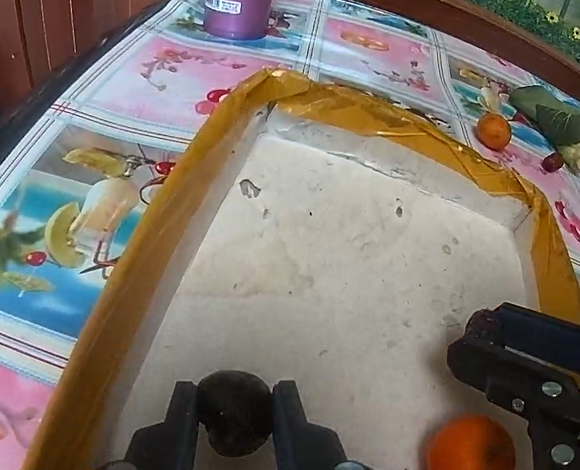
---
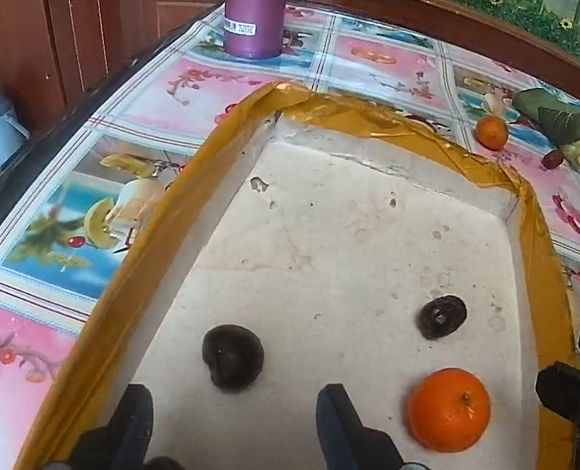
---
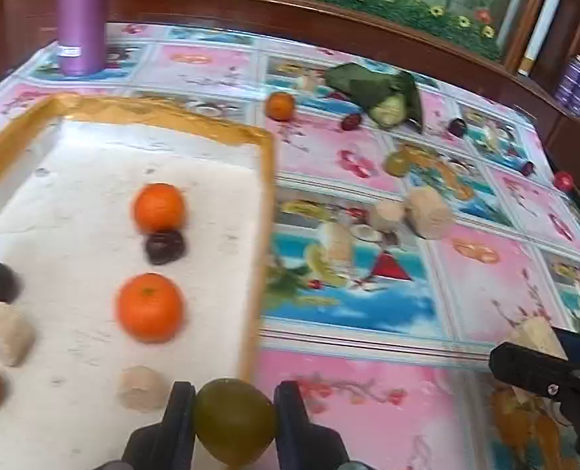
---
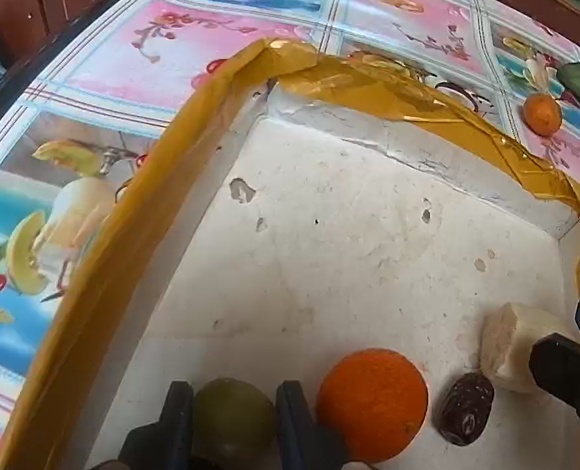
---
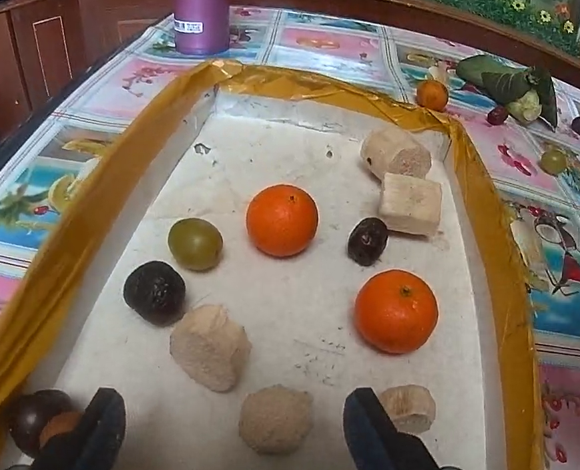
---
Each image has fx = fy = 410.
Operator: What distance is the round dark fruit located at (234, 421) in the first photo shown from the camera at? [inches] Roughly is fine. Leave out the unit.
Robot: 4
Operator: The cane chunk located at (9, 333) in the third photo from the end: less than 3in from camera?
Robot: No.
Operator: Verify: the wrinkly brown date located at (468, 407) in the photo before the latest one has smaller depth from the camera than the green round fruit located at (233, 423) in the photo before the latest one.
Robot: No.
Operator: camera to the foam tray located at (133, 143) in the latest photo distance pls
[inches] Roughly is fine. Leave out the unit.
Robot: 7
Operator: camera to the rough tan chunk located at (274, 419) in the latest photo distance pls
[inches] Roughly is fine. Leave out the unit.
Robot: 5
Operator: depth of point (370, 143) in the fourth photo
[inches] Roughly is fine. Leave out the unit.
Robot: 7
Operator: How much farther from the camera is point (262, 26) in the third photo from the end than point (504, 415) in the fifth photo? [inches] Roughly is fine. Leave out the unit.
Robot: 41
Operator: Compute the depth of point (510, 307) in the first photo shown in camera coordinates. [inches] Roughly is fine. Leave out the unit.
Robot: 6
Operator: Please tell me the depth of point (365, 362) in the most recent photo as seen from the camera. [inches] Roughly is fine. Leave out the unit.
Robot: 6
